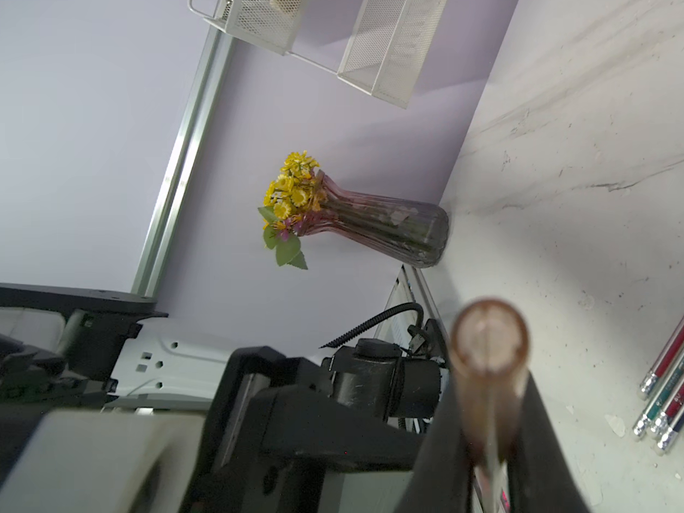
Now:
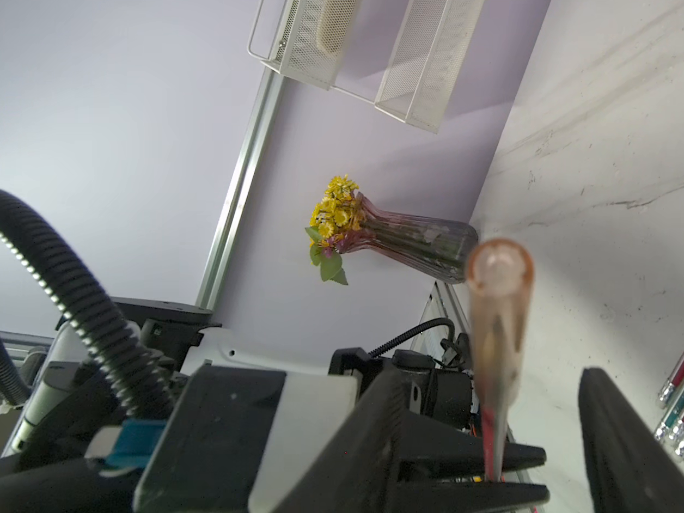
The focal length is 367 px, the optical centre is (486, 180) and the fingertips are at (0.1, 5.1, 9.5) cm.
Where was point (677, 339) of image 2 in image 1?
[661, 327]
